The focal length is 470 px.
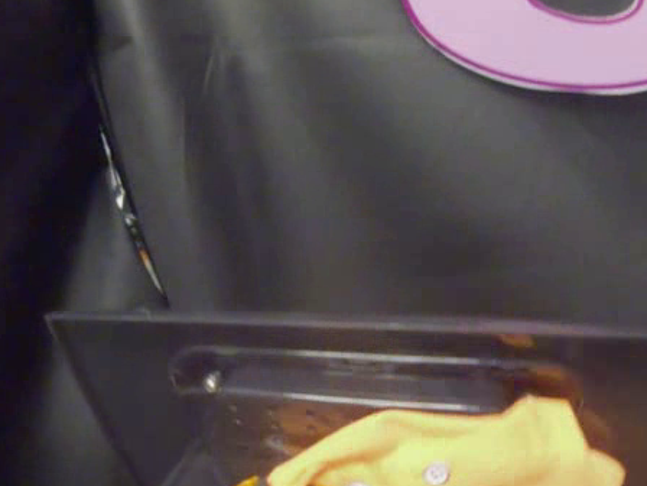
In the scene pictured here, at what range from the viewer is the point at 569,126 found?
0.325 metres

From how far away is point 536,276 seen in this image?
38.2 cm

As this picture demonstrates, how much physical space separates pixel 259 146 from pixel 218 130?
38mm

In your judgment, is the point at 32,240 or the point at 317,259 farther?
the point at 317,259

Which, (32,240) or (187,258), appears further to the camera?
(187,258)

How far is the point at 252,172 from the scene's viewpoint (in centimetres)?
40.8

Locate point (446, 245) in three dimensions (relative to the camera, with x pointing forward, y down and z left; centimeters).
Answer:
(40.0, 0.1, -10.7)

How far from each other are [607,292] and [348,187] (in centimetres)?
25.3

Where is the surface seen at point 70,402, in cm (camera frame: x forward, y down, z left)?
(34.0, 15.1, 21.6)

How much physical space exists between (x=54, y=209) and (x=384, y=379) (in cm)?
29.0

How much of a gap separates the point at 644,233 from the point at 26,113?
0.496m

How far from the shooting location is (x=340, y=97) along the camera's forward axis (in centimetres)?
37.2

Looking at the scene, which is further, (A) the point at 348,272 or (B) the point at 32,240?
(A) the point at 348,272

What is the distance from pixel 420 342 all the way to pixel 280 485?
9.2cm

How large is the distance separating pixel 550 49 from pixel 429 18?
9.6 centimetres

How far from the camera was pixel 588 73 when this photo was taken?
0.979 feet

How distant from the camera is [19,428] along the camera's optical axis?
0.295 m

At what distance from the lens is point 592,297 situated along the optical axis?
369 millimetres

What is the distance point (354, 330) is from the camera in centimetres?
19.5

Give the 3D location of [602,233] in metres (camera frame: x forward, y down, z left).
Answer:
(0.348, -0.016, -0.234)

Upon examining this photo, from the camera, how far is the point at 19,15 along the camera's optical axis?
0.839 feet
